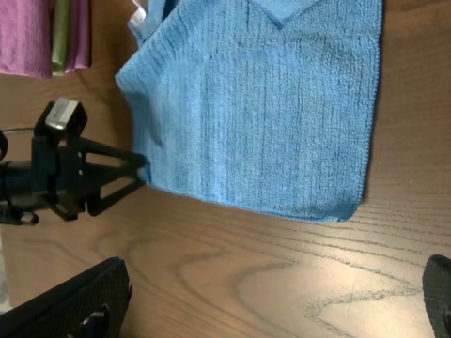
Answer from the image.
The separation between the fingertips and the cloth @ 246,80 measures 227 mm.
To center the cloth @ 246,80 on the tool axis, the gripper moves 25 mm to the left and 27 mm up.
